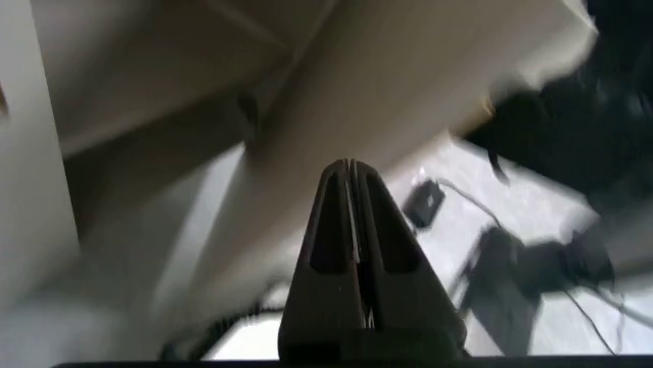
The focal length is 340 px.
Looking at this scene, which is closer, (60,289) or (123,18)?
(123,18)

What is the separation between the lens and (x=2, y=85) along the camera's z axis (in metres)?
0.201

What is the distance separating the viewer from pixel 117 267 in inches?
24.64

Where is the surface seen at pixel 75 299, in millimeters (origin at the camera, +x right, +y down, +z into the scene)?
(-441, 202, 572)

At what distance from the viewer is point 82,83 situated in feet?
1.143

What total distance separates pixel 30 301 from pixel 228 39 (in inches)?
21.06

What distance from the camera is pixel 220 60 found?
1.514 ft

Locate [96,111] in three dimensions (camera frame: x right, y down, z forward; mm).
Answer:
(-240, -75, 343)

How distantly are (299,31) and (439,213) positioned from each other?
0.841 meters

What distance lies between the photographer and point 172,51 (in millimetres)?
425

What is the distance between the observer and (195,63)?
43.7 cm

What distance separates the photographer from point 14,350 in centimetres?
50.7

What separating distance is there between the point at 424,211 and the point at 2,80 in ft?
3.455

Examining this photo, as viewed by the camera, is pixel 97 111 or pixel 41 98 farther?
pixel 97 111

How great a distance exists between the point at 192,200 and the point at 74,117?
0.436m

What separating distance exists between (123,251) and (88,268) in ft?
0.201

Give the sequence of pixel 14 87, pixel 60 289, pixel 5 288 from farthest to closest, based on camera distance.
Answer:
pixel 60 289, pixel 5 288, pixel 14 87

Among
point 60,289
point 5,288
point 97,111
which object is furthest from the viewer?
point 60,289

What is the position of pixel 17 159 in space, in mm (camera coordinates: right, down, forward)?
(-246, -19, 261)

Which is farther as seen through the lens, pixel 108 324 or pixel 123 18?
pixel 108 324

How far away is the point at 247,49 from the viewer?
0.500 metres

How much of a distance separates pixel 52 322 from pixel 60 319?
1.1 cm

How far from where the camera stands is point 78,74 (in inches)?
13.78
